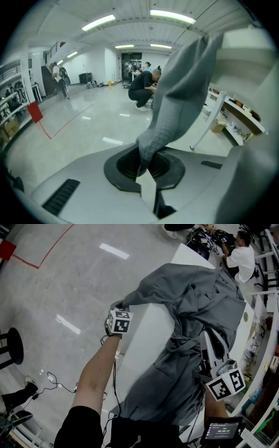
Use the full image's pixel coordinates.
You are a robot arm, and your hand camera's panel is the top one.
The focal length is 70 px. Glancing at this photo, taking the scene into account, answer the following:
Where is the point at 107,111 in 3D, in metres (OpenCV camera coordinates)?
(-0.711, 0.015, 1.285)

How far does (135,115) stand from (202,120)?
147.4cm

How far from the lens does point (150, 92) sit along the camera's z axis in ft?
3.90

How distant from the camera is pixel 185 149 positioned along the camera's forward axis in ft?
2.11

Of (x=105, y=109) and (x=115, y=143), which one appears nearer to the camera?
(x=115, y=143)

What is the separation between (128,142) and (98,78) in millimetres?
4591

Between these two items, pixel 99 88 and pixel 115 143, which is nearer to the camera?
pixel 115 143

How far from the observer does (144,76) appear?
110.3 centimetres

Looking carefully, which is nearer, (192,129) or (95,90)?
(192,129)

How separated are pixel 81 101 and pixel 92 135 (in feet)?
5.68

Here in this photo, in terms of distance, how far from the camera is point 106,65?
10.762ft

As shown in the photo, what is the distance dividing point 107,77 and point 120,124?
13.200ft

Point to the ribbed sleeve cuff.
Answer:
[153, 142]

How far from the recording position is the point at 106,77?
3.59 m

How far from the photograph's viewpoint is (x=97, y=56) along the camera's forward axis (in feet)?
9.38

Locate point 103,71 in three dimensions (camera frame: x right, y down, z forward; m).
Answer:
(-2.284, -2.404, 3.396)

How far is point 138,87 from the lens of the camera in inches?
46.21

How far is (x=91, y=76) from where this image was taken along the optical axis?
343.0 cm
